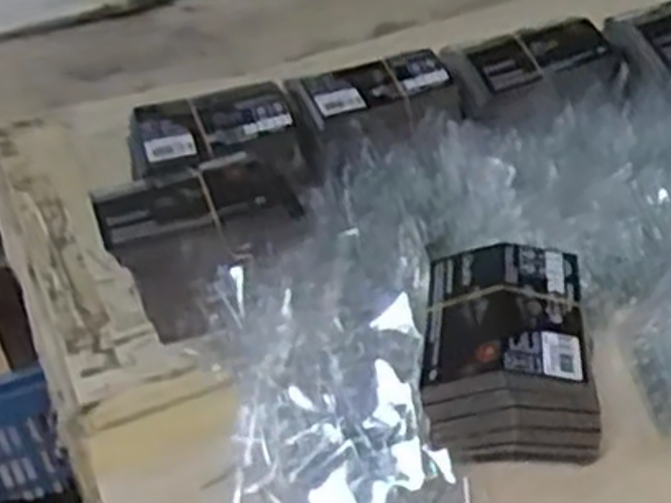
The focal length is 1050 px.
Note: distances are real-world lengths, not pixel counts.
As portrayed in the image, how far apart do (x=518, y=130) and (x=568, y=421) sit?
26.4 centimetres

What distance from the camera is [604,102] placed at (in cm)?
68.6

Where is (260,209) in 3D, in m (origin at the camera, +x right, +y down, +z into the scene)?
(-0.042, -0.024, 0.610)

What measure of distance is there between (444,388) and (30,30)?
0.77 metres

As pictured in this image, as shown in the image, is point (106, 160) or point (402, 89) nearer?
point (402, 89)

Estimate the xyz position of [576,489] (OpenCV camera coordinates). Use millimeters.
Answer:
(114, 113, 486)

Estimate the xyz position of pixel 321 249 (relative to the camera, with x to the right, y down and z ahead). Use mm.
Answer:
(-7, -1, 581)

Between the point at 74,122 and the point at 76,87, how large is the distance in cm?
9.4

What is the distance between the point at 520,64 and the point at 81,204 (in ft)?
1.06

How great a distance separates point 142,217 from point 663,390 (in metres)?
0.30

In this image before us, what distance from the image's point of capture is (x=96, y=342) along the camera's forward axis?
0.64 metres

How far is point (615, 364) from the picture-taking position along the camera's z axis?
55.0 cm

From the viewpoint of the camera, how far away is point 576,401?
458mm

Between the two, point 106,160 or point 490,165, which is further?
point 106,160

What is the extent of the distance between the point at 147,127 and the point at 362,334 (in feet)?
0.78

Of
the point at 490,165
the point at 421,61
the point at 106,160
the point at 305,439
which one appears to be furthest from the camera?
the point at 106,160

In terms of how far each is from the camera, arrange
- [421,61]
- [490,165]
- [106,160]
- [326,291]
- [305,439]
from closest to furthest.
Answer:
[305,439]
[326,291]
[490,165]
[421,61]
[106,160]

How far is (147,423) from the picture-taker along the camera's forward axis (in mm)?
570

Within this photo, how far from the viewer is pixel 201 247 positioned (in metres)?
0.60

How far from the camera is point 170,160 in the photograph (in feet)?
2.19

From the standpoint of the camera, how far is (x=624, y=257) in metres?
0.58

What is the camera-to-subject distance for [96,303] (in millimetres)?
668

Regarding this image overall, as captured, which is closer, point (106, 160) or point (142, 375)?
point (142, 375)
